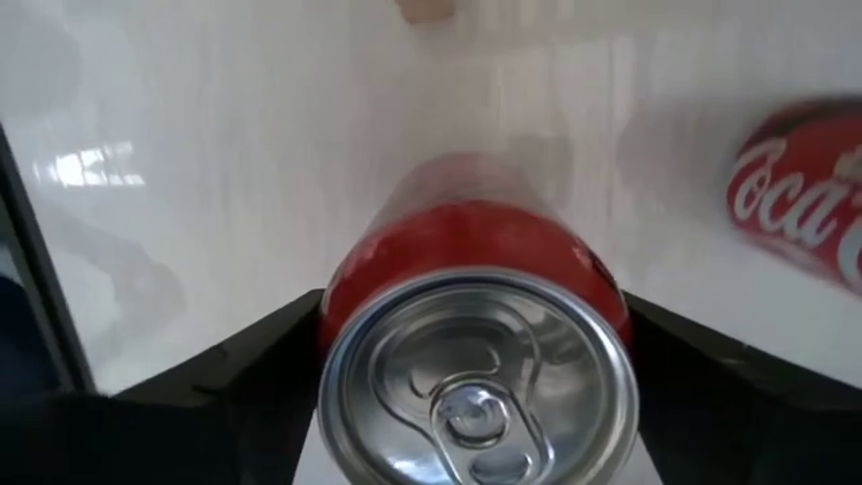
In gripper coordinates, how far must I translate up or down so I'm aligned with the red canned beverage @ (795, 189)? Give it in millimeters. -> It's 22 mm up.
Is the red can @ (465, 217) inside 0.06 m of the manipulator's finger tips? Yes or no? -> Yes.
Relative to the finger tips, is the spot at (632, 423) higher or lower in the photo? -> The spot at (632, 423) is lower in the photo.
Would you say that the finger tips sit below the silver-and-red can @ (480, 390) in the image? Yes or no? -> No.
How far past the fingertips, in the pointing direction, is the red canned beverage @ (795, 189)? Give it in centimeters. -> Roughly 4.1 cm ahead of the tips.
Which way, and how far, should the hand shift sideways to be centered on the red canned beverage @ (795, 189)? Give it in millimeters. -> Estimate: 107 mm to the right.
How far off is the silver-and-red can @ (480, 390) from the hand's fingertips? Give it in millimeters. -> 35 mm away.
